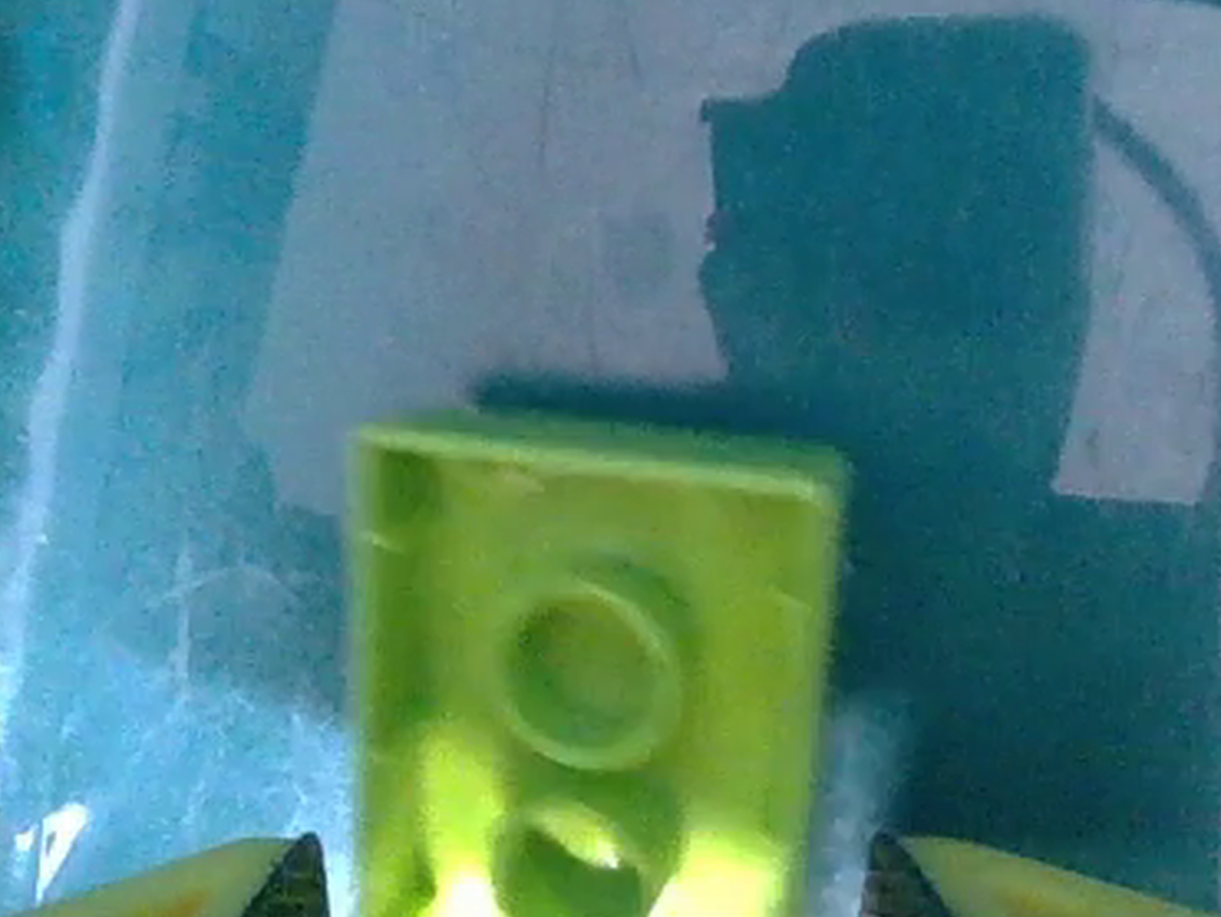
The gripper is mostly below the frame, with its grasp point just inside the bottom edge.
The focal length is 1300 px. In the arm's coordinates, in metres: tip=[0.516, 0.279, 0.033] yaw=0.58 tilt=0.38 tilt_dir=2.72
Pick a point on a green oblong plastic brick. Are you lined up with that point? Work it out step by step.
Green oblong plastic brick: pixel (595, 605)
Going straight down, the gripper lands at: (595, 901)
Gap right in the picture ≈ 0.001 m
Gap up in the picture ≈ 0.023 m
Picture right, in the arm's axes = (cos(yaw), sin(yaw)) = (cos(0.58), sin(0.58)) = (0.836, 0.548)
Picture up, in the arm's axes = (-sin(yaw), cos(yaw)) = (-0.548, 0.836)
Move = gap right * picture right + gap up * picture up = 0.001 * (0.836, 0.548) + 0.023 * (-0.548, 0.836) = (-0.012, 0.020) m
Goal = tip + move = (0.516, 0.279) + (-0.012, 0.020) = (0.504, 0.299) m
Length of the move = sqrt((-0.012)^2 + 0.020^2) = 0.023 m
Lined up (within 0.02 m)? 0.023 >= 0.02, so no
